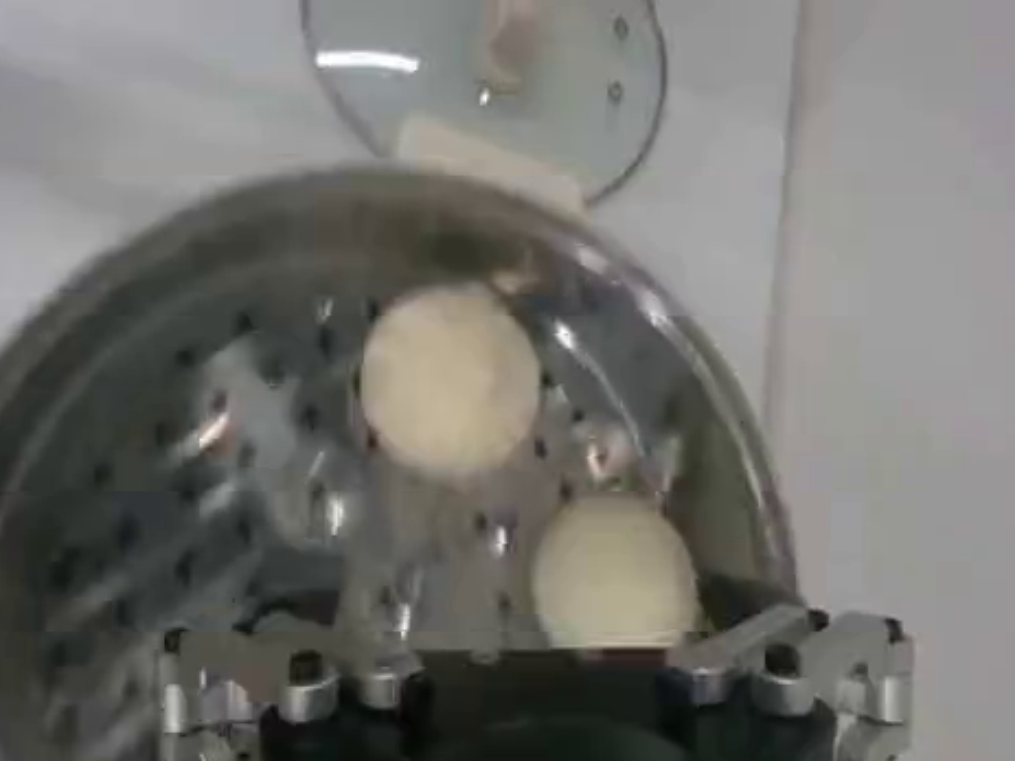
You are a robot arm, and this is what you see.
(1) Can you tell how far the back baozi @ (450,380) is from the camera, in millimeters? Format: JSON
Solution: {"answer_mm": 275}
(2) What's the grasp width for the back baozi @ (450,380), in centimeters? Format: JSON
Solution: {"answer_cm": 7.1}
